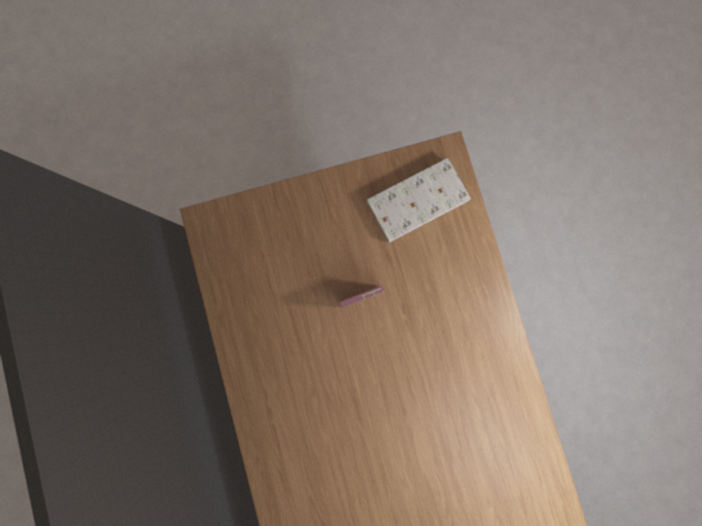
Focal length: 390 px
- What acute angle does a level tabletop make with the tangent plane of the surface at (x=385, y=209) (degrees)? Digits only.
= 0
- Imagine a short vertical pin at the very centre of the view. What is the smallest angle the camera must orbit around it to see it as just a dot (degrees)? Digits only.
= 5
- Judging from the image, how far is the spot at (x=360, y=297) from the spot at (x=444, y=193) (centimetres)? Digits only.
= 37.5
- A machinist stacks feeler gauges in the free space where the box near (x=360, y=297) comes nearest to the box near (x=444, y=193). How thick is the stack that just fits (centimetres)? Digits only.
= 12.3
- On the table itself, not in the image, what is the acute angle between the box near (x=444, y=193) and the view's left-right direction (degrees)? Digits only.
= 28
